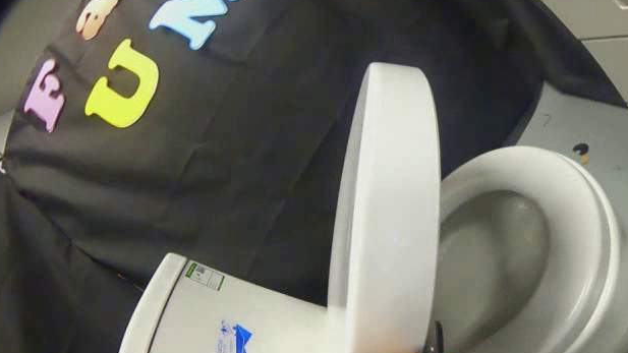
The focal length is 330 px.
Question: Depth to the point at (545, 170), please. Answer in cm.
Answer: Estimated at 26.6 cm.

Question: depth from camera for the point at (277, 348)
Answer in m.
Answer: It's 0.444 m away.

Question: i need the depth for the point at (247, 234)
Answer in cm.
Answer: Approximately 118.2 cm.

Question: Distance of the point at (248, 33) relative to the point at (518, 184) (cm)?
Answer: Around 106.3 cm.

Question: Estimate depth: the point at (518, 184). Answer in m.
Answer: It's 0.292 m away.

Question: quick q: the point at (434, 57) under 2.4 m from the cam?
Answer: Yes

